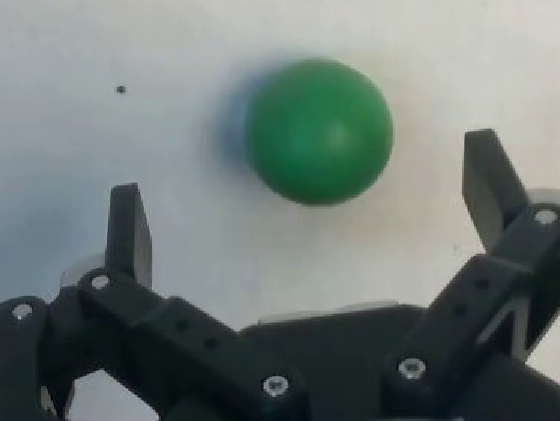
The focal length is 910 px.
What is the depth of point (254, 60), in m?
0.28
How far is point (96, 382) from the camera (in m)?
0.35
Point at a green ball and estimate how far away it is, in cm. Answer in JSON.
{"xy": [317, 121], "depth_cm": 25.7}
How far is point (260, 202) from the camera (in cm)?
31.2
